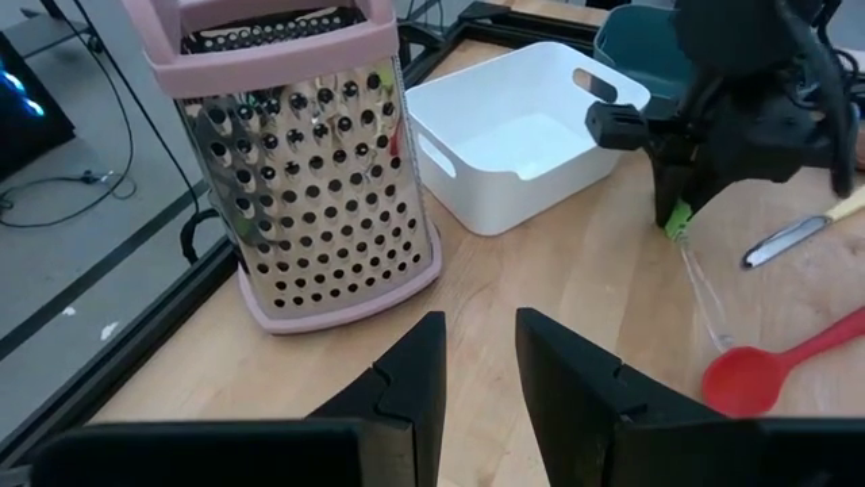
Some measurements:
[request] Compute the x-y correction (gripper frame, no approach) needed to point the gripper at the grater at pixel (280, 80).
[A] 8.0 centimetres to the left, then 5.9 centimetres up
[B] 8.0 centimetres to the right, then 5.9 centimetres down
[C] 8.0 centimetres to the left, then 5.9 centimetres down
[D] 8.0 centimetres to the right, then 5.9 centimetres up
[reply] [A]
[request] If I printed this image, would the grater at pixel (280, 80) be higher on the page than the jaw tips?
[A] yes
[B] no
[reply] [A]
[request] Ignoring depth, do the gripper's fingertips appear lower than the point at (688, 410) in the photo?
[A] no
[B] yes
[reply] [A]
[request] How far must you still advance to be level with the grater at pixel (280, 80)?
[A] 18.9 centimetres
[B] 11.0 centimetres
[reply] [B]
